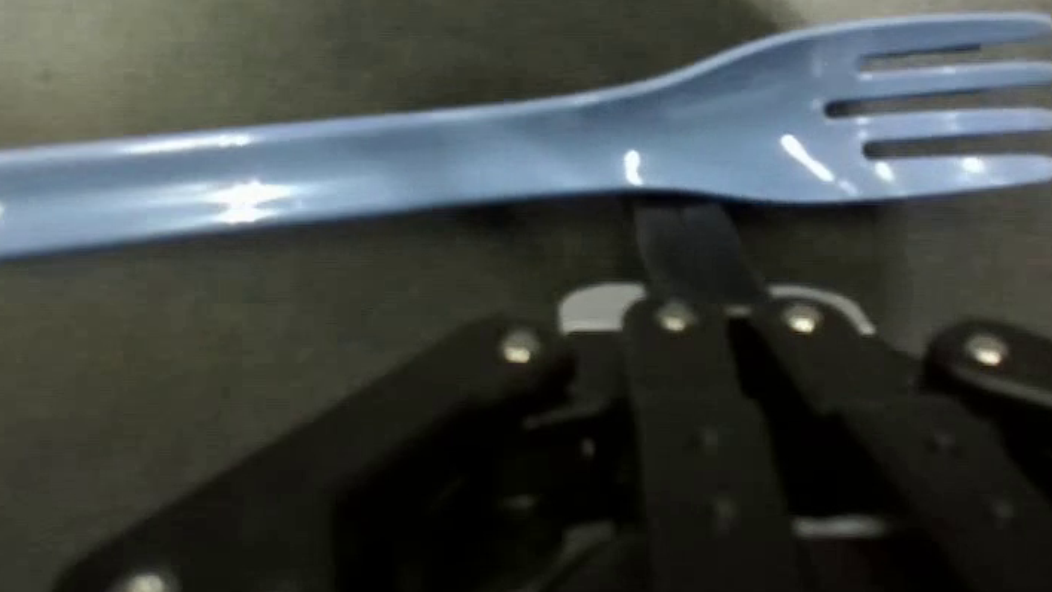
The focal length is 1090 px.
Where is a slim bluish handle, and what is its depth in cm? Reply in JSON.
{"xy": [14, 203], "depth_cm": 18.1}
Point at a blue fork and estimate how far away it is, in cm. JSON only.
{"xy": [727, 128], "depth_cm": 16.6}
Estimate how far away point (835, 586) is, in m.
0.087
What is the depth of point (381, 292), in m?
0.180
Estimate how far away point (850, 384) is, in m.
0.110
